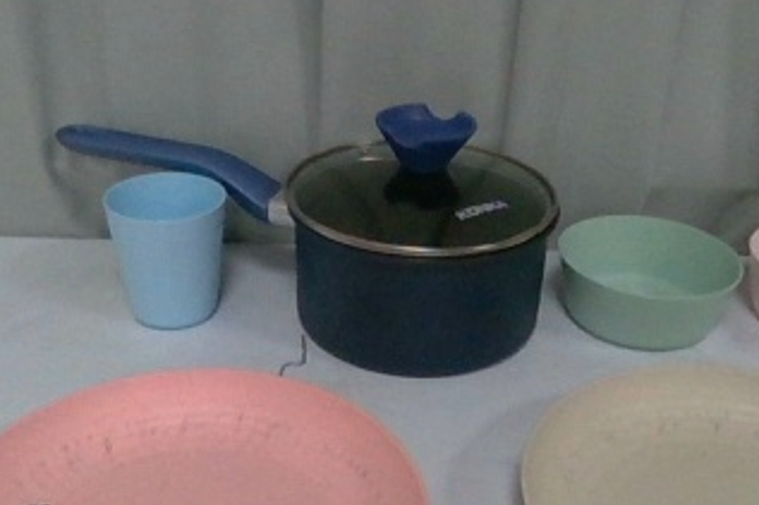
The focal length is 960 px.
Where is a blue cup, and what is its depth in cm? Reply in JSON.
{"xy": [161, 216], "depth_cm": 63.5}
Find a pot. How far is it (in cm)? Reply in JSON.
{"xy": [480, 211], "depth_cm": 56.3}
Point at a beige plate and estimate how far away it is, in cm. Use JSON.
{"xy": [693, 491], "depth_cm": 48.7}
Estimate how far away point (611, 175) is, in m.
0.680
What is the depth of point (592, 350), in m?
0.614
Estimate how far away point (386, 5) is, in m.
0.610
